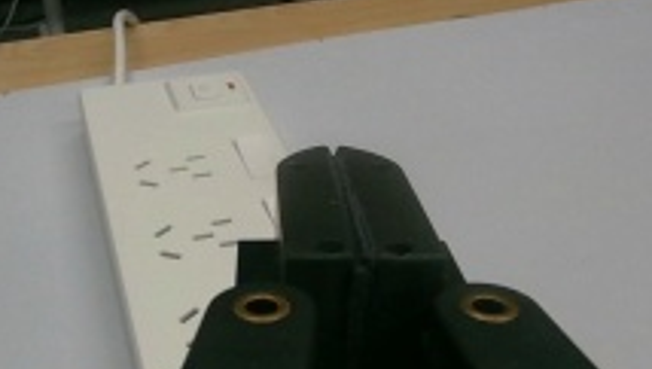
1. Answer this for the image: the strip at (x=175, y=214) closer to the camera than the spot at pixel (x=28, y=19)? (yes/no)
Don't guess: give 'unknown' if it isn't shown.
yes
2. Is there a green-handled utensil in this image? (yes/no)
no
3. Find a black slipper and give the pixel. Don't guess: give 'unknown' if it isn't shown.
unknown
4. Measure the straight-line distance from the spot at pixel (x=272, y=68) to the spot at pixel (x=434, y=279). A rough figure will do.
14 in
5. The spot at pixel (x=13, y=89) from the spot at pixel (x=10, y=10), distance? A rough figure will do.
68 in
